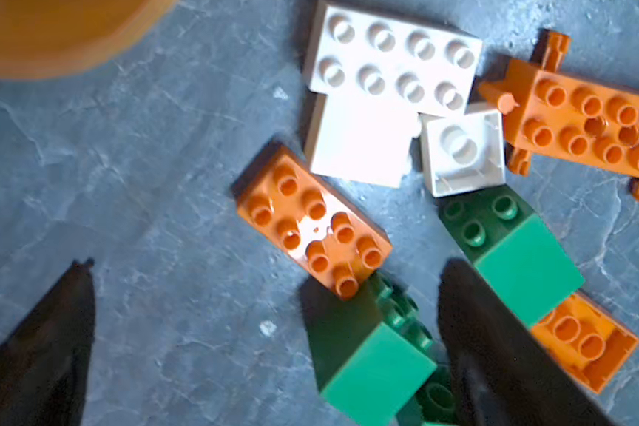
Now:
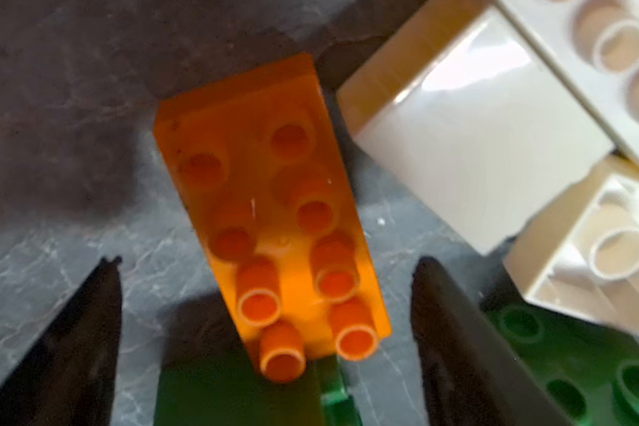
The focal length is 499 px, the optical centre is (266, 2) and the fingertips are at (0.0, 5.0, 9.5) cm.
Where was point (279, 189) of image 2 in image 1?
[299, 208]
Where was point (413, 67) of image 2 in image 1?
[316, 130]
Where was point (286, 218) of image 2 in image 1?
[309, 218]
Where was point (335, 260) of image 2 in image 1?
[340, 223]
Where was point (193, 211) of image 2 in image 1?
[270, 237]
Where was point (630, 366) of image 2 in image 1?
[499, 199]
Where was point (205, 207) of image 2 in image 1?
[274, 232]
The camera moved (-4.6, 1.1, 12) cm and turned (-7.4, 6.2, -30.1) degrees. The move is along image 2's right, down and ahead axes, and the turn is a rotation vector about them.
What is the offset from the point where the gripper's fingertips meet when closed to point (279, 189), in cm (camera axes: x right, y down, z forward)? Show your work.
Same point in image 1: (299, 208)
Lens distortion: small, but non-square pixels can throw off triangulation
Depth ≈ 9.5 cm
Right of the camera ≈ 0.3 cm
Down from the camera ≈ 3.3 cm
From the fingertips = (right, down, depth) - fingertips = (0.3, 3.3, 9.5) - (0.0, 5.0, 9.5) = (0.3, -1.7, 0.0) cm
Between the fingers? maybe
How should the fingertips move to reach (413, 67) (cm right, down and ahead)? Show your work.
Same point in image 1: (316, 130)
Lens distortion: small
Without the rotation = (316, 130) rotated by (7.4, -6.2, 30.1) degrees = (211, 60)
Parallax in x = 211 - 413 = -202 px
Pixels from centre = 211 - 266 = -55 px
Depth = (focal length * move right - pixels from centre * move ahead) / parallax = (499 * (-4.6) - (-55) * 12) / (-202) = (-2295.4 - (-660)) / (-202) = -1635.4 / (-202) = 8.1 cm
Right of the camera = (x - centre x) * depth / focal length = (413 - 266) * 8.1 / 499 = 2.4 cm
Down from the camera = (y - centre y) * depth / focal length = (67 - 2) * 8.1 / 499 = 1.1 cm
From the fingertips = (right, down, depth) - fingertips = (2.4, 1.1, 8.1) - (0.0, 5.0, 9.5) = (2.4, -3.9, -1.4) cm
Between the fingers? no
